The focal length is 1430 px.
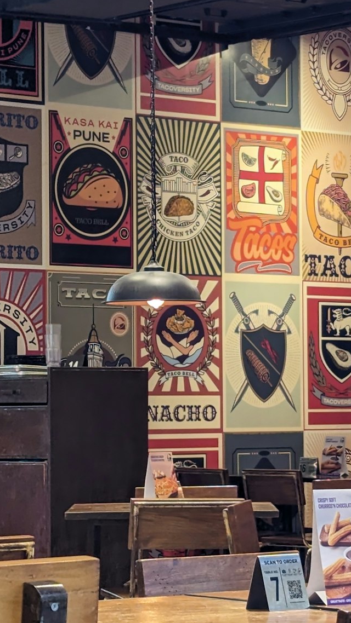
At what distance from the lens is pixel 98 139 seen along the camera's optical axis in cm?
995

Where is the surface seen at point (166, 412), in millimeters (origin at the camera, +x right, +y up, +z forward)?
(-60, -714, 10099)

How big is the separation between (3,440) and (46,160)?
203 centimetres

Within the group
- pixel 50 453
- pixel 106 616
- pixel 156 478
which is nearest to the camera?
pixel 106 616

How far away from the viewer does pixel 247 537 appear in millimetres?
5166

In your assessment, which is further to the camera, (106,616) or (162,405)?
(162,405)

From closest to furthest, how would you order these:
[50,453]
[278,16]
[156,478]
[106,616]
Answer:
[106,616] < [156,478] < [50,453] < [278,16]

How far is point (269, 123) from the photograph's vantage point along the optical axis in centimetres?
1074

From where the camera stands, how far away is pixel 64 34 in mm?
9801

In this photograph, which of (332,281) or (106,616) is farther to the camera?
(332,281)

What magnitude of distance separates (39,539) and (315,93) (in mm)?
4317

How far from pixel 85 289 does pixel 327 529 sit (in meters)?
6.17

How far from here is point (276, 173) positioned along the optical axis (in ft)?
35.3

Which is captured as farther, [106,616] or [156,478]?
[156,478]

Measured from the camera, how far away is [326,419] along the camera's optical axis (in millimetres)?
10873

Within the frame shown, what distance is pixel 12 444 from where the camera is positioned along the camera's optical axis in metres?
8.77

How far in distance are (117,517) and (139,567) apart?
3.03 metres

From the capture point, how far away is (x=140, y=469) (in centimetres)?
915

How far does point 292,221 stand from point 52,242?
2090 millimetres

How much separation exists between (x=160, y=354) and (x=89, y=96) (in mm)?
1870

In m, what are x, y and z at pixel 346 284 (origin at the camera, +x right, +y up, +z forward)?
(1.34, 0.21, 11.13)

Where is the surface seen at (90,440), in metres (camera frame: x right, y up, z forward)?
(-0.53, -0.80, 8.88)

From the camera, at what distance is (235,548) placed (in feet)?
16.7
